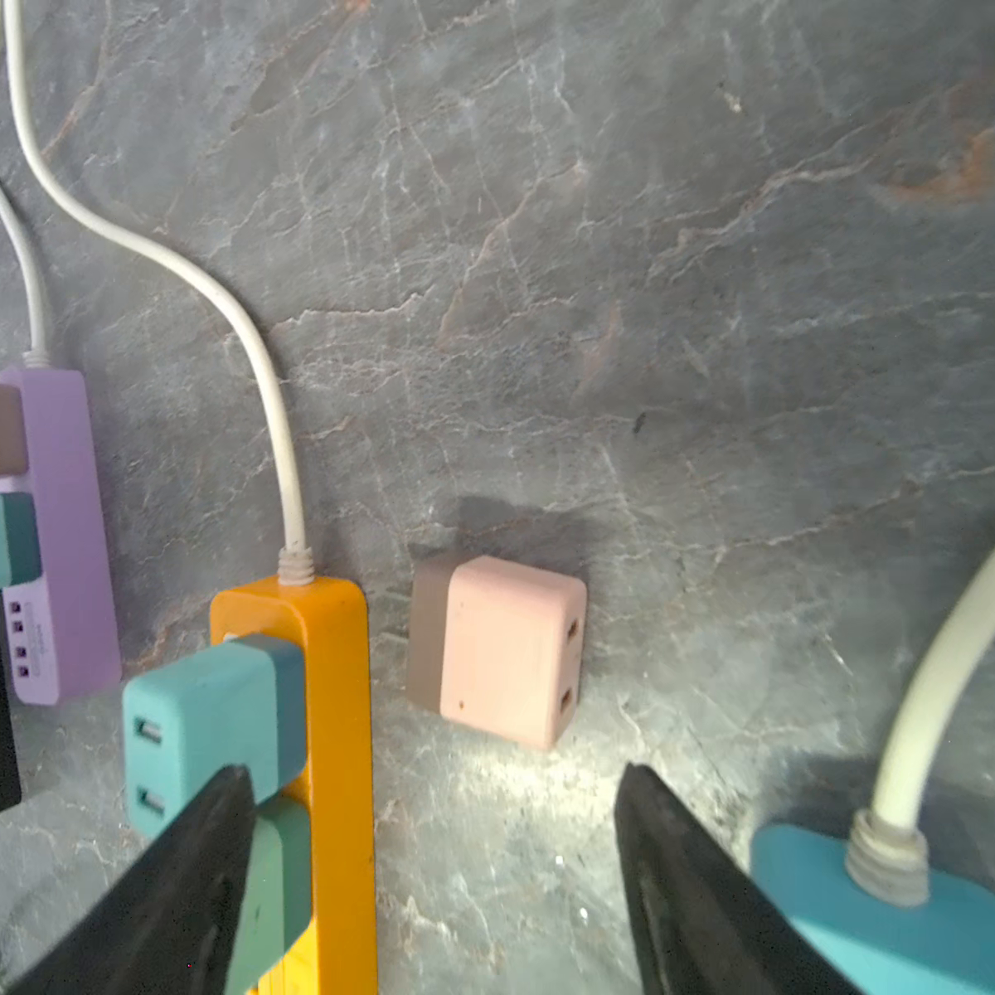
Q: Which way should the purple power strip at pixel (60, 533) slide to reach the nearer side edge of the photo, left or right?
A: left
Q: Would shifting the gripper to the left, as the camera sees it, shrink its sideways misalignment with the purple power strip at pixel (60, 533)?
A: yes
